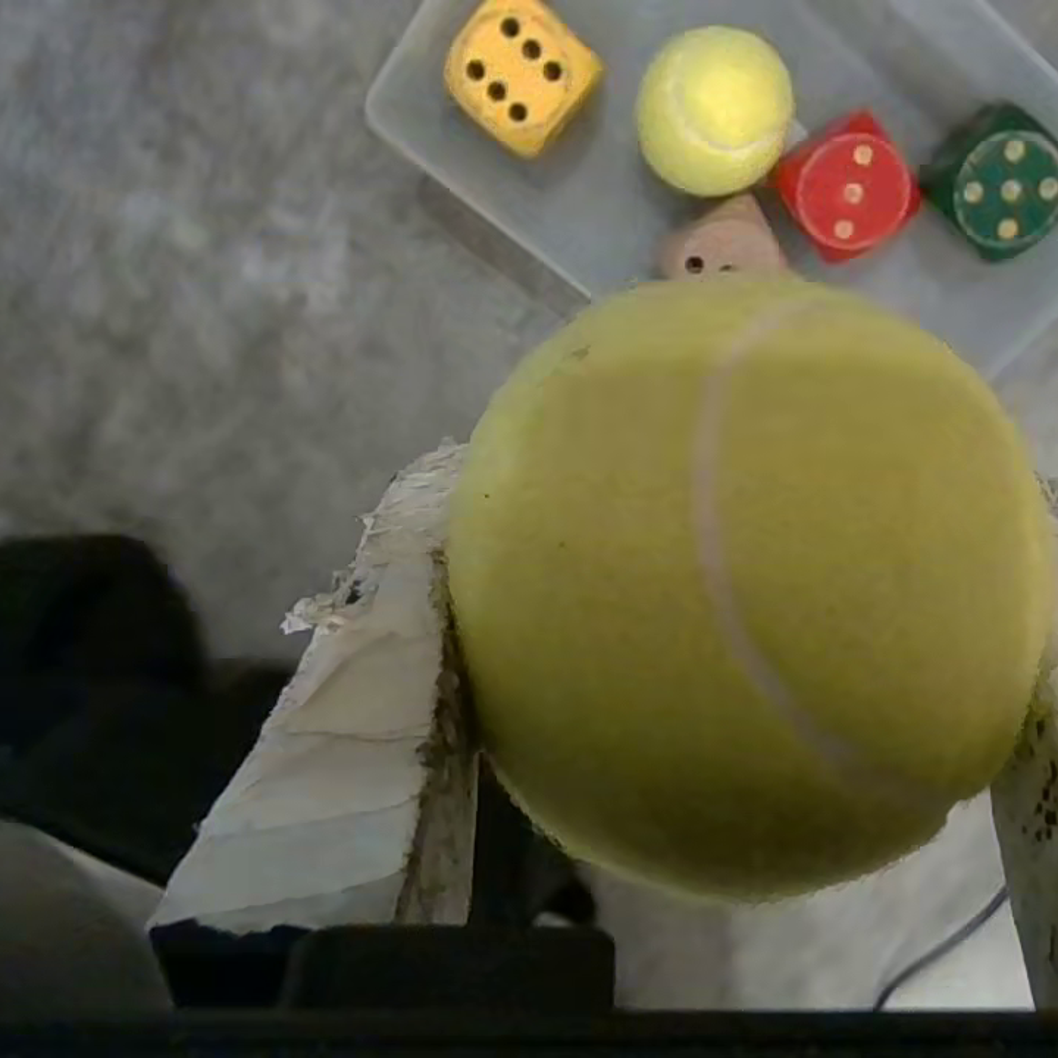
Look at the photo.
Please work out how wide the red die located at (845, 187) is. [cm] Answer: 4.7 cm.
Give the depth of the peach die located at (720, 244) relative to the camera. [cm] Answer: 38.9 cm.
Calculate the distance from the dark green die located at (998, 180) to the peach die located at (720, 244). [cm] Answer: 11.3 cm.
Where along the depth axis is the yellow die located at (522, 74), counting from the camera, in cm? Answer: 36.6 cm.
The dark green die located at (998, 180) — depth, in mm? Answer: 376 mm.
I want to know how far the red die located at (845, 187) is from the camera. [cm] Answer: 37.9 cm.
